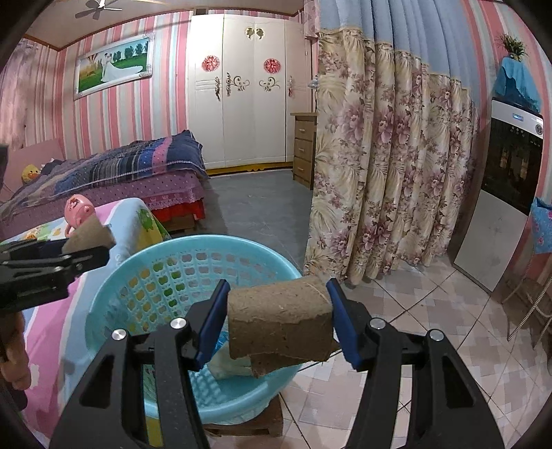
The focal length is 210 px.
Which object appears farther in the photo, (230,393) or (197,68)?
(197,68)

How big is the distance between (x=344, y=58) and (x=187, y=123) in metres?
2.77

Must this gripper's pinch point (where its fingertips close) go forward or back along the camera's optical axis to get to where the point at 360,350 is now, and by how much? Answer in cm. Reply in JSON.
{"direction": "back", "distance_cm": 6.5}

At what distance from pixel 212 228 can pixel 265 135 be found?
1.65 metres

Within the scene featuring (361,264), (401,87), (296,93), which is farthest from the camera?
(296,93)

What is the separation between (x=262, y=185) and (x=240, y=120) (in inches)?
36.43

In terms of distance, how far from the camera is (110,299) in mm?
190

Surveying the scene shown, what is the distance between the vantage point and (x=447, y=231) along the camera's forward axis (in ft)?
2.65

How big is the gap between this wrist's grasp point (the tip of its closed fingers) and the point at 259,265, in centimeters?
15.7

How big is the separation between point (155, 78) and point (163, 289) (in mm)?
3165

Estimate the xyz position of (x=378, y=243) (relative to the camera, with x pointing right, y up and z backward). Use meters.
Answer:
(0.394, -0.065, -0.756)

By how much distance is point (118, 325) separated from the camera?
188 millimetres

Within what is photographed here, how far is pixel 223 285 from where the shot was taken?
113 mm

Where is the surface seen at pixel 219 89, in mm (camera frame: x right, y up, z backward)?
(-657, 1579, -2023)

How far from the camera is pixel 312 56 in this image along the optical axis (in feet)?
7.10

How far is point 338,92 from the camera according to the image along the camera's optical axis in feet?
1.60

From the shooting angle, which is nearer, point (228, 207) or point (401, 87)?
point (401, 87)

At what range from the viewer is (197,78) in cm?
185.9

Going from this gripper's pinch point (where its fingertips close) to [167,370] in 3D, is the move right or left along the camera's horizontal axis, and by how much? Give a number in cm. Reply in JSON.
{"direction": "left", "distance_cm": 3.5}

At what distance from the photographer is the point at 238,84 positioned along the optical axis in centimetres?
207.6

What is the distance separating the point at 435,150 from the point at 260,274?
0.84 metres

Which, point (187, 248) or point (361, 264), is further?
point (361, 264)

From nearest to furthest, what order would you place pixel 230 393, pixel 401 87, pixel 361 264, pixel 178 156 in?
pixel 230 393
pixel 401 87
pixel 361 264
pixel 178 156

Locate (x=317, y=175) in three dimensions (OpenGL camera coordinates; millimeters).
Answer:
(127, 159, -645)

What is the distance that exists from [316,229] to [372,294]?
16.43 inches

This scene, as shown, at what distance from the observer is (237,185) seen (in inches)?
83.33

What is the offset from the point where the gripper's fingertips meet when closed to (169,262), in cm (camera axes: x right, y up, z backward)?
(-16.0, -1.7, -15.6)
